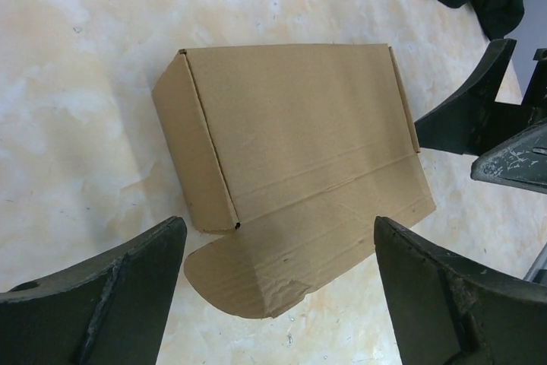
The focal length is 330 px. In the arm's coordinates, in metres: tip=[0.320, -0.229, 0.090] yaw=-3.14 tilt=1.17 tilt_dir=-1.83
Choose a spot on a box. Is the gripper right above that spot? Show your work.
Box: at (287, 122)
Where the gripper would land: (252, 229)
Gap right in the picture ≈ 0.020 m
Gap up in the picture ≈ 0.063 m
Picture right, in the arm's axes = (cos(yaw), sin(yaw)) = (cos(-3.14), sin(-3.14)) = (-1.000, -0.002)
Picture up, in the arm's axes = (-sin(yaw), cos(yaw)) = (0.002, -1.000)
Move = gap right × picture right + gap up × picture up = 0.020 × (-1.000, -0.002) + 0.063 × (0.002, -1.000) = (-0.020, -0.063) m
Target = tip + move = (0.320, -0.229) + (-0.020, -0.063) = (0.300, -0.292) m
Distance to move = √((-0.020)² + (-0.063)²) = 0.066 m
Lined up (within 0.02 m)? 0.066 ≥ 0.02, so no
